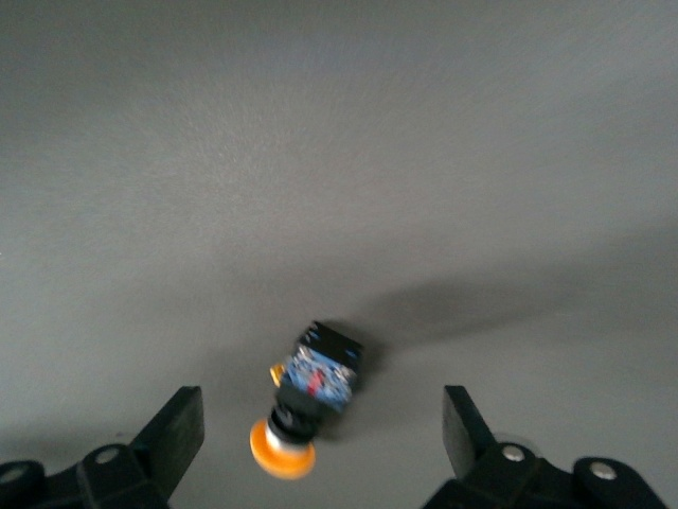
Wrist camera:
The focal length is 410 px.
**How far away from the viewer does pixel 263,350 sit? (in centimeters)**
24.2cm.

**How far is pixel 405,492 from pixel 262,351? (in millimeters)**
124mm.

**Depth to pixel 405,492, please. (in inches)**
9.9in.

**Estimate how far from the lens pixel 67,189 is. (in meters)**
0.238m.

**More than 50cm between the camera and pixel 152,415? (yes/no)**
No.

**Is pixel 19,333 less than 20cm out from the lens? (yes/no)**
No.

